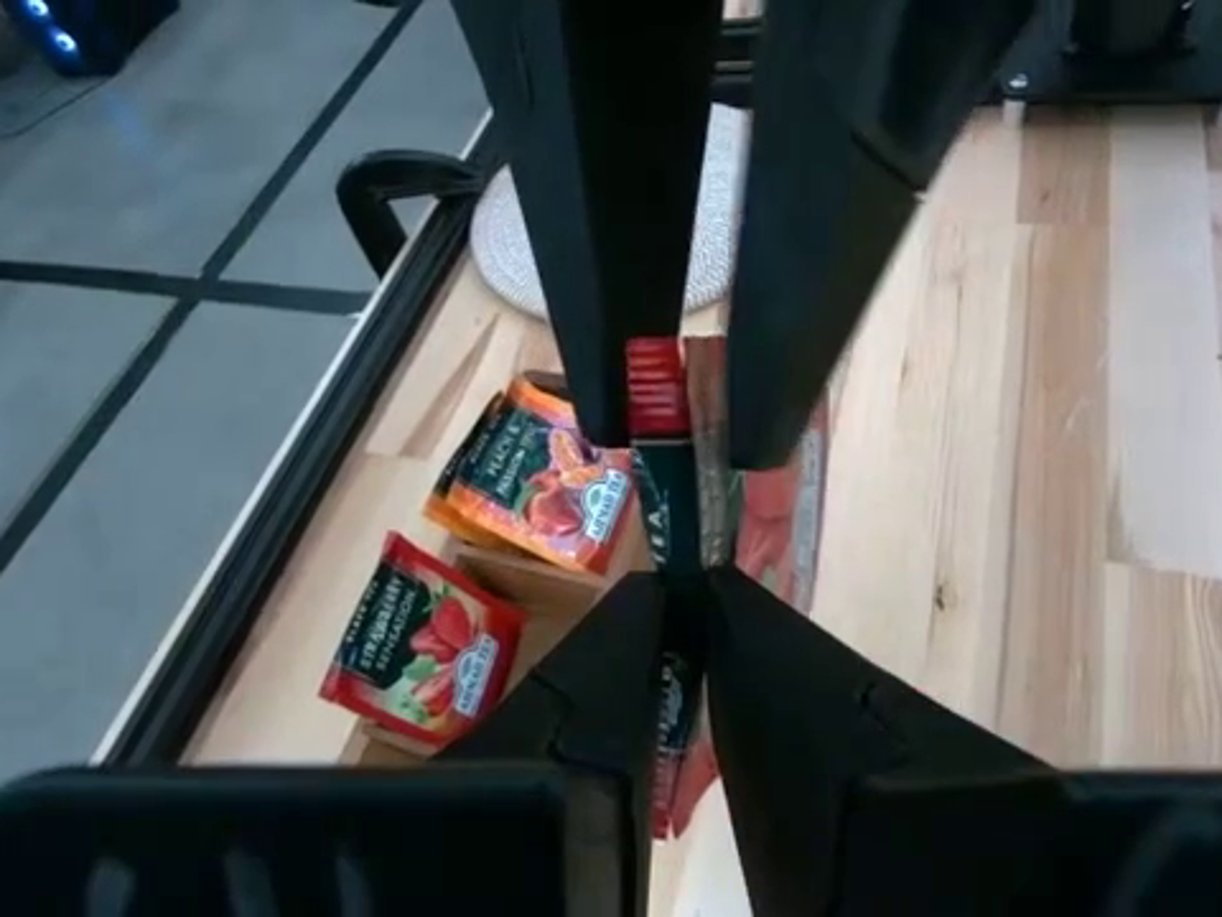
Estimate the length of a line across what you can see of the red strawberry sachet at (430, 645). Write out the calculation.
Actual size ≈ 6.4 cm
Edges: (392, 731), (462, 576)
Size in pixels = √((462 - 392)² + (731 - 576)²) = 170 px
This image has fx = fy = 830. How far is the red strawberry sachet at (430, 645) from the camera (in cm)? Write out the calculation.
Depth = focal length × actual size / size in pixels = 830 × 6.4 / 170 = 31.2 cm
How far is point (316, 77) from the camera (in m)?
2.554
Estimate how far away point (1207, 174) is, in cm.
41.5
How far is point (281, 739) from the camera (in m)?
0.357
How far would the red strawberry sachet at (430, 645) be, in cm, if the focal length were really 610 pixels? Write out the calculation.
Depth = focal length × actual size / size in pixels = 610 × 6.4 / 170 = 23.0 cm
